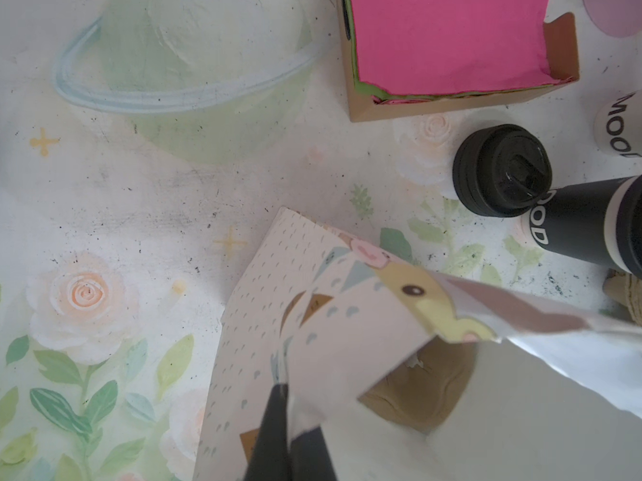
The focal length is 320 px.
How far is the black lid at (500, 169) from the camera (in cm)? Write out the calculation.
Real size: about 8.7 cm
Opposite edges: (491, 127), (511, 216)
Size in pixels = sqrt((511 - 491)^2 + (216 - 127)^2) = 91 px
Distance from the camera = focal length * real size / size in pixels = 320 * 8.7 / 91 = 30.6 cm
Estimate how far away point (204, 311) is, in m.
0.315
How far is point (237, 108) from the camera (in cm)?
31.3
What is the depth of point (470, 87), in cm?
29.9
